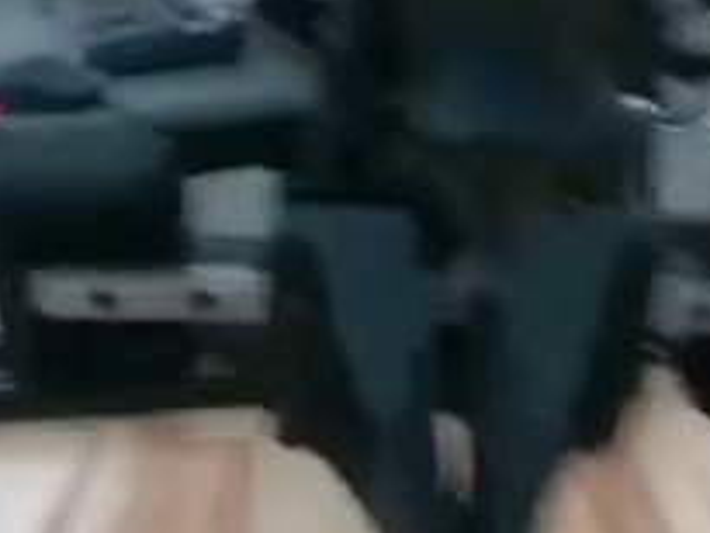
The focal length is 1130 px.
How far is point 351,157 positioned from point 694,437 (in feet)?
1.09

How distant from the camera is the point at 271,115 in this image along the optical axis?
929mm

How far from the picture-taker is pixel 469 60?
204mm

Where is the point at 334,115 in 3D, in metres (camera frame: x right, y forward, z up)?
(-0.004, 0.222, 0.028)

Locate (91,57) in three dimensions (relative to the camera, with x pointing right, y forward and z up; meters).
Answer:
(-0.226, 1.001, 0.178)

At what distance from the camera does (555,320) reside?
0.19 meters

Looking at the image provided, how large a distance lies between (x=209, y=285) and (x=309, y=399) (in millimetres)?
39

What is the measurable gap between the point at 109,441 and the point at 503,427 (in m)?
0.40

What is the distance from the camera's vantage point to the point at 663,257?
0.22m

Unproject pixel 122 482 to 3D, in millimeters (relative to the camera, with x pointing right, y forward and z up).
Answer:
(-105, 505, -99)

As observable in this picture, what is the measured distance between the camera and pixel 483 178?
0.665 feet

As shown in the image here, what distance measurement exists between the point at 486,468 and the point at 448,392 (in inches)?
0.69

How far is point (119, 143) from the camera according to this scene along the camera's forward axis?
22.3 centimetres

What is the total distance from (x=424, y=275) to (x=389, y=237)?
0.01m

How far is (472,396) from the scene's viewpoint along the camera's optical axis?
185 millimetres

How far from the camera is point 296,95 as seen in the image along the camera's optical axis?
940mm

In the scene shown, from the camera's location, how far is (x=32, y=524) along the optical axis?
48.0 centimetres
